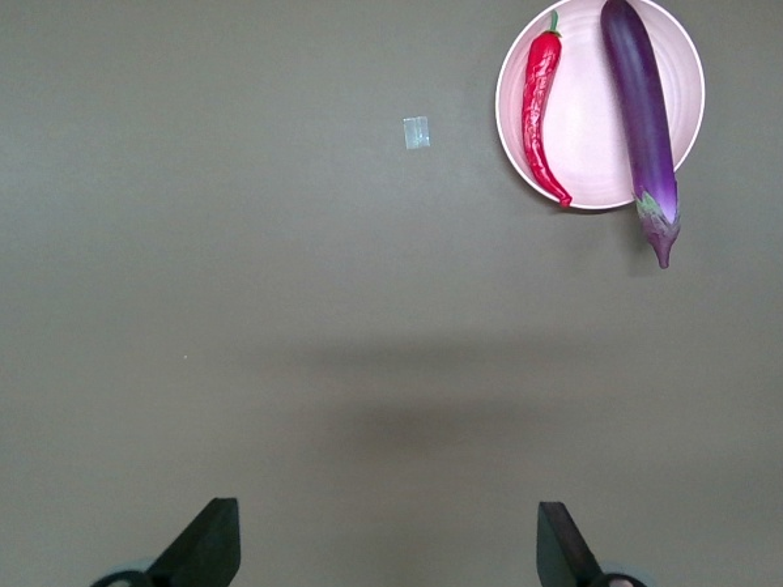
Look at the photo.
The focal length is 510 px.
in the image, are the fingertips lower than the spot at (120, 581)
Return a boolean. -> False
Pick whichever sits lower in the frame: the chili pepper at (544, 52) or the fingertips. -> The fingertips
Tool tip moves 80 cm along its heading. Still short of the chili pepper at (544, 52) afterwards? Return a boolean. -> False
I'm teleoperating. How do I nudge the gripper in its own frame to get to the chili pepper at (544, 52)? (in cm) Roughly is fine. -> right by 12 / up by 28 / forward by 33
